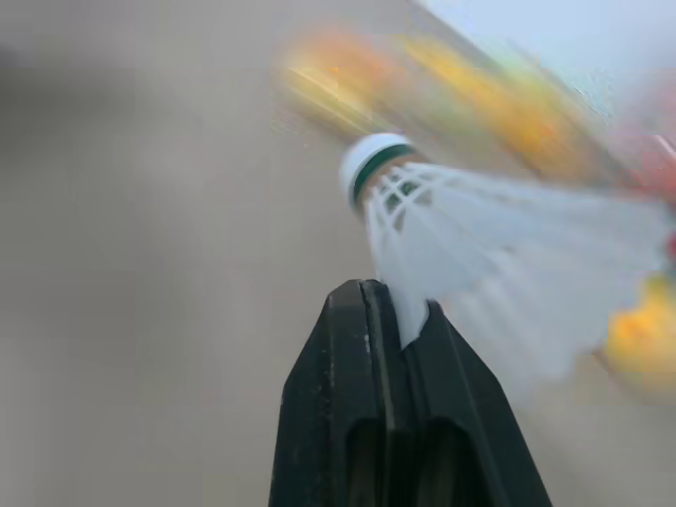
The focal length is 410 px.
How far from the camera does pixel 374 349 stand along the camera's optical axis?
0.065 meters

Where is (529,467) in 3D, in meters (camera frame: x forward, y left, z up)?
(0.056, -0.026, -0.029)

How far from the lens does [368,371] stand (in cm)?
6.2

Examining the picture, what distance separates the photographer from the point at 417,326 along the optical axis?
6.9cm

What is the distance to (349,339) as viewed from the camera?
6.6 centimetres

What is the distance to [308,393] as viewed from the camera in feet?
0.201

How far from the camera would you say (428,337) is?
67 mm

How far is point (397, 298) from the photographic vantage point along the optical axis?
76 millimetres

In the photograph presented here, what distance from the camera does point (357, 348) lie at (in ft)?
0.213

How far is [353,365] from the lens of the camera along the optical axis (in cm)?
6.2
